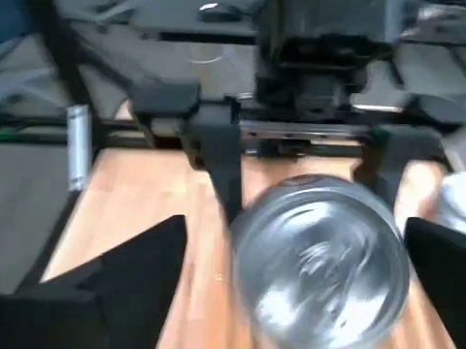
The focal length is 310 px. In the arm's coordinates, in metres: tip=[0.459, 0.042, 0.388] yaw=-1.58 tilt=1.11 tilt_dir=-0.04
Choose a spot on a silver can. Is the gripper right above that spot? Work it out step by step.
Silver can: pixel (320, 258)
Going straight down, the gripper lands at: (304, 227)
Gap right in the image ≈ 0.004 m
Gap up in the image ≈ -0.013 m
Image right, in the arm's axes = (cos(yaw), sin(yaw)) = (cos(-1.58), sin(-1.58)) = (-0.009, -1.000)
Image up, in the arm's axes = (-sin(yaw), cos(yaw)) = (1.000, -0.009)
Move = gap right × image right + gap up × image up = 0.004 × (-0.009, -1.000) + (-0.013) × (1.000, -0.009) = (-0.013, -0.004) m
Target = tip + move = (0.459, 0.042) + (-0.013, -0.004) = (0.446, 0.038) m
Distance to move = √((-0.013)² + (-0.004)²) = 0.014 m
Lined up (within 0.02 m)? 0.014 < 0.02, so yes
